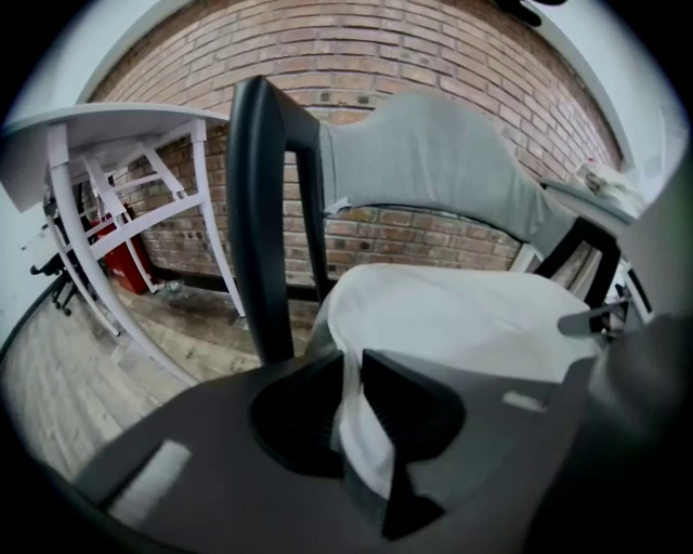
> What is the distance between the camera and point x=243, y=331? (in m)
0.623 meters
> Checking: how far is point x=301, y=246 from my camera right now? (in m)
0.614 meters
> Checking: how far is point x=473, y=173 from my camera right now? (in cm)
27.1 centimeters
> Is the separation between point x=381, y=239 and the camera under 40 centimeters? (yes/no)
no
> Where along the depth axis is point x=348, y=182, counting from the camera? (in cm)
21.6 centimeters
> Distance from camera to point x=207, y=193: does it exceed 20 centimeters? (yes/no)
yes
